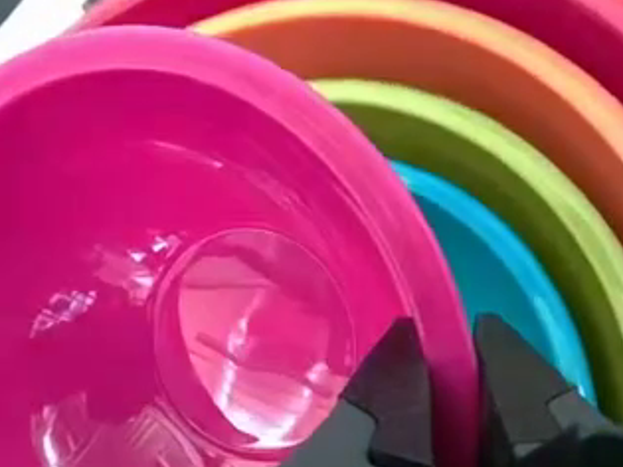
- Which is closer to where the photo was taken from, the point at (473, 232) or the point at (353, 299)?
- the point at (353, 299)
- distance camera the small pink bowl at (107, 276)
(in centimeters) No need to be exact.
- 15 cm
- I'd like the distance from the camera to the point at (224, 266). (in centimeters) No need to be exact.
- 15 cm
- Which sits closer to the camera, the point at (382, 24) or the point at (341, 313), in this frame?
- the point at (341, 313)
- What's the depth to the point at (556, 331)? (in centimeters) No need to be exact.
- 14 cm
